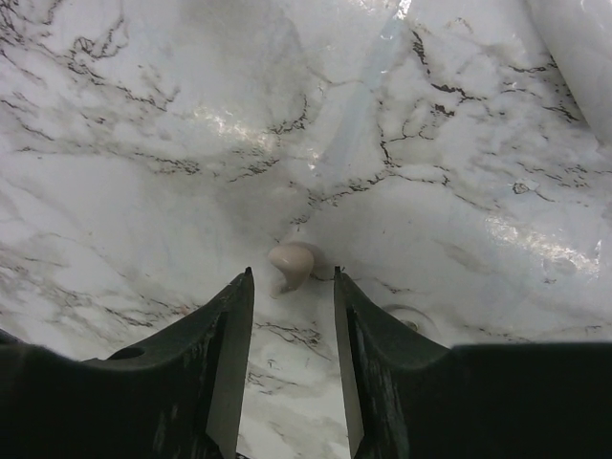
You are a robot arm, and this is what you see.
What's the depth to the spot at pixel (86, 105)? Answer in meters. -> 0.160m
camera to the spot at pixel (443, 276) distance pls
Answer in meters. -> 0.147m
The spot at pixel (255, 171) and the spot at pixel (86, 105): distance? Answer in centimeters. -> 8.1cm
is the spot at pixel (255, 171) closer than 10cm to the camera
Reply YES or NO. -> NO
